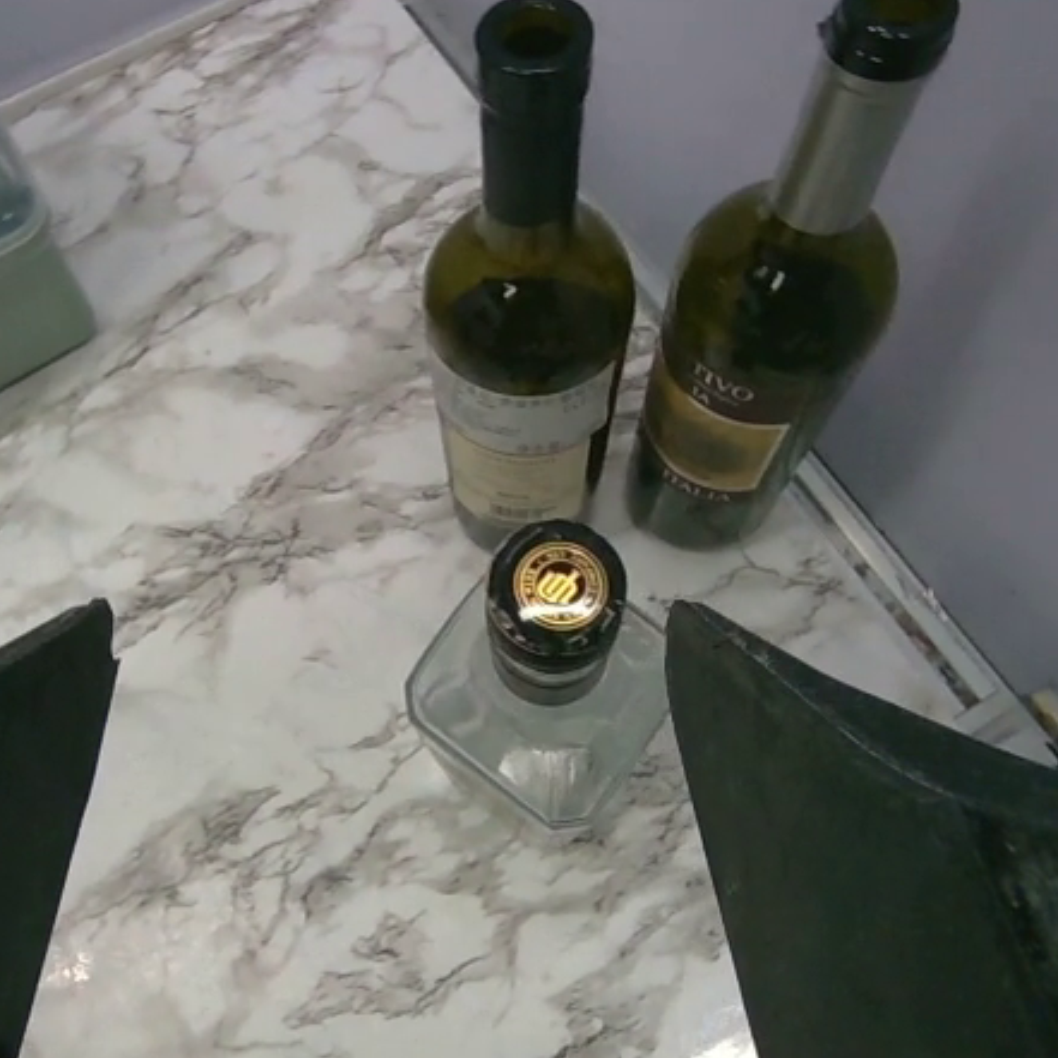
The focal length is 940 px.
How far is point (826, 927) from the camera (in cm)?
9.0
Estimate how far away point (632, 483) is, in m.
0.464
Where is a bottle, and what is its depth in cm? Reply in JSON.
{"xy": [780, 308], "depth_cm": 29.8}
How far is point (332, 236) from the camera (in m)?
0.574
